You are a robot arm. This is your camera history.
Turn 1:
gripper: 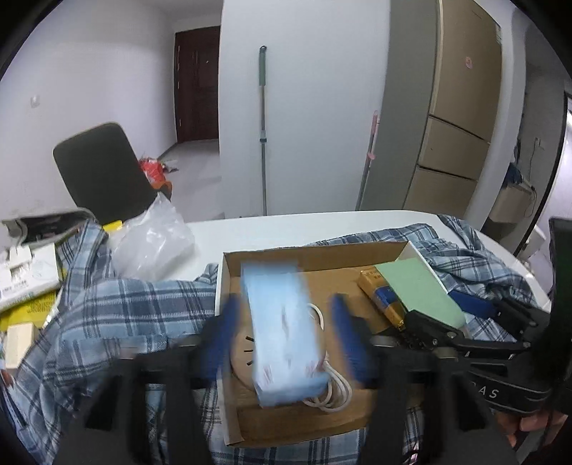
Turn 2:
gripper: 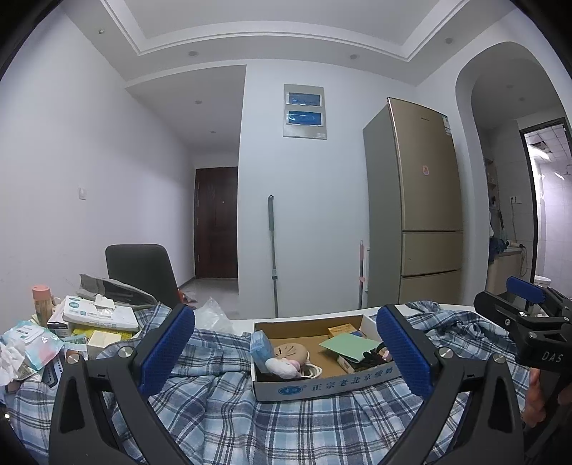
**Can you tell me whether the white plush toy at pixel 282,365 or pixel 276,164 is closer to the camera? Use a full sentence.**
The white plush toy at pixel 282,365 and pixel 276,164 differ in depth, and the closer of them is the white plush toy at pixel 282,365.

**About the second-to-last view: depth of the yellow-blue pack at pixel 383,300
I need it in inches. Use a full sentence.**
In camera coordinates, the yellow-blue pack at pixel 383,300 has a depth of 8.2 inches.

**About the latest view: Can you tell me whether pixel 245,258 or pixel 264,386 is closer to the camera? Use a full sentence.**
Measured from the camera, the closer of pixel 245,258 and pixel 264,386 is pixel 264,386.

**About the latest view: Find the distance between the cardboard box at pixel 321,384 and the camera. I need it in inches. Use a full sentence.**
The camera is separated from the cardboard box at pixel 321,384 by 9.5 inches.

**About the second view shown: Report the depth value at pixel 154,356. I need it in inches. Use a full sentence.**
The image puts pixel 154,356 at a depth of 2.6 inches.

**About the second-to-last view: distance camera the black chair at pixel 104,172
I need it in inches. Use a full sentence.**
The depth at the black chair at pixel 104,172 is 21.4 inches.

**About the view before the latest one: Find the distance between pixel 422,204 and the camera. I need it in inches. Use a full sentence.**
The depth at pixel 422,204 is 37.6 inches.

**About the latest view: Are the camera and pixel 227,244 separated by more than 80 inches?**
Yes.

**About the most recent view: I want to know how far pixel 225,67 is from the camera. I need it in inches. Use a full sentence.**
The distance from the camera to pixel 225,67 comes out to 57.0 inches.

